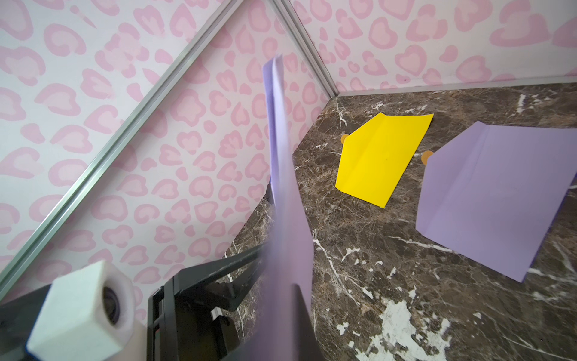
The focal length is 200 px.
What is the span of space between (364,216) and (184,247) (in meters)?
0.552

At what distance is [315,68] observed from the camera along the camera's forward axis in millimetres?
678

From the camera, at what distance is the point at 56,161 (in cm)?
44.3

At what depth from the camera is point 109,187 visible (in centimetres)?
50.5

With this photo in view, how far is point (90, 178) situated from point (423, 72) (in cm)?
80.7

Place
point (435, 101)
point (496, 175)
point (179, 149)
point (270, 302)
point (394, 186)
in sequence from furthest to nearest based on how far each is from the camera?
point (179, 149), point (435, 101), point (394, 186), point (496, 175), point (270, 302)

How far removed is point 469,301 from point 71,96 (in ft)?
2.568

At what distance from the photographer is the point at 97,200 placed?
1.639 ft

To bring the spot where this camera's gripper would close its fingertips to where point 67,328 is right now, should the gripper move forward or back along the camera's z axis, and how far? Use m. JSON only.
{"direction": "back", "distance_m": 0.019}

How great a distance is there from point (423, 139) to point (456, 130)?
0.176ft

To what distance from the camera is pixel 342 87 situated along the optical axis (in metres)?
0.717

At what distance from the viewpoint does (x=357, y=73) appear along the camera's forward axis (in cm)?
61.9

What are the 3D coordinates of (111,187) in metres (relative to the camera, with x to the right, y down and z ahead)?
(-0.440, 0.015, 0.508)

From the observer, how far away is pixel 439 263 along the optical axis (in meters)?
0.302

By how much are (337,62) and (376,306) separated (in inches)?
24.52

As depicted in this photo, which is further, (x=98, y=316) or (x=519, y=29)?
(x=519, y=29)

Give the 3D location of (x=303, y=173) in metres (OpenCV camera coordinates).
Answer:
(0.052, -0.022, 0.607)

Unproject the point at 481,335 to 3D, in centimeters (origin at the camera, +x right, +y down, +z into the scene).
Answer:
(23.5, 17.3, 24.3)

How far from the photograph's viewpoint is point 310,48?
2.096 feet

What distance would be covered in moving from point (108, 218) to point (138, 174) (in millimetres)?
129

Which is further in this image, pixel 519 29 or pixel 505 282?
pixel 519 29

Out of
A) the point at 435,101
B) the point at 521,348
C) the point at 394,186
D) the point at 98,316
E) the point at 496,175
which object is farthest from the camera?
the point at 435,101

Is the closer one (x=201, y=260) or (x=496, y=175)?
(x=496, y=175)

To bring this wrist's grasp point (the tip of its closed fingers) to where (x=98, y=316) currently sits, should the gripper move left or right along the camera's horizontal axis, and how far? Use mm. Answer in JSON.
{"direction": "left", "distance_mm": 82}

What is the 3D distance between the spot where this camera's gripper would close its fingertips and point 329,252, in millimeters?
350

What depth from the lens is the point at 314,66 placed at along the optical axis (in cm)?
67.3

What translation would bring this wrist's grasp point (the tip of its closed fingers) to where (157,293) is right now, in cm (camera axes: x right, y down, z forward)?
(-10.5, 3.4, 6.8)
